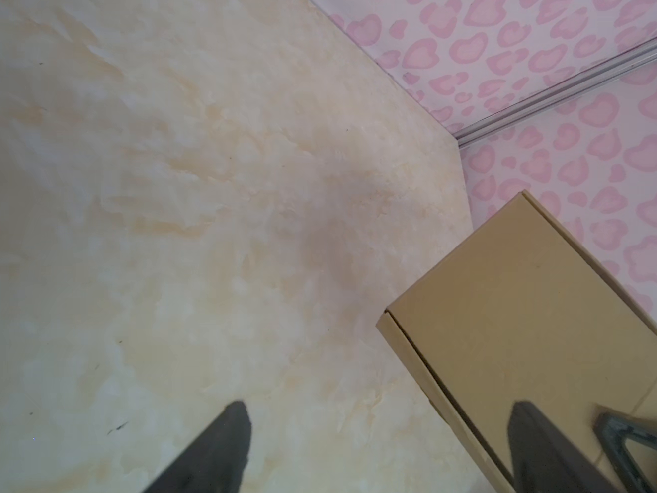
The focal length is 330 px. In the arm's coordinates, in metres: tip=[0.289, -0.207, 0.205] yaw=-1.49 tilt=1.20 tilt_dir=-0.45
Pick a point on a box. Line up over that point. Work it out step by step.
Box: at (518, 322)
Where the gripper would land: (111, 418)
Error right in the picture ≈ 0.156 m
Error up in the picture ≈ 0.053 m
Picture right, in the arm's axes = (cos(yaw), sin(yaw)) = (cos(-1.49), sin(-1.49)) = (0.081, -0.997)
Picture up, in the arm's axes = (-sin(yaw), cos(yaw)) = (0.997, 0.081)
Move = error right × picture right + error up × picture up = 0.156 × (0.081, -0.997) + 0.053 × (0.997, 0.081) = (0.065, -0.151) m
Goal = tip + move = (0.289, -0.207) + (0.065, -0.151) = (0.354, -0.358) m
Distance to move = √(0.065² + (-0.151)²) = 0.164 m
Lined up already (within 0.02 m)? 0.164 ≥ 0.02, so no
